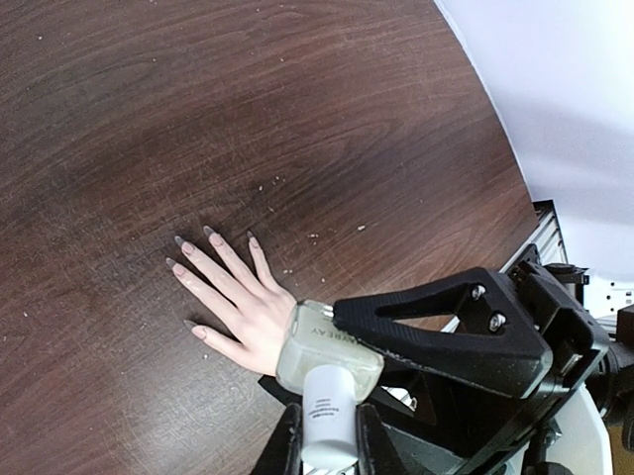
The camera's distance to the nails located at (209,233) is greater than its distance to the nail polish bottle located at (322,348) by 7.6 in.
The camera's distance to pixel (47,174) is greater than its distance to the white cap located at (326,414) by 6.3 in.
Between pixel (337,14) and pixel (76,437), the one lying at greater depth is pixel (337,14).
From the lens, pixel (118,244) is about 10.9 in away.
Measured from the camera, pixel (81,402) is 9.8 in away.
A straight line from the nails located at (209,233) to the white cap located at (326,414) would be 9.8 in long.
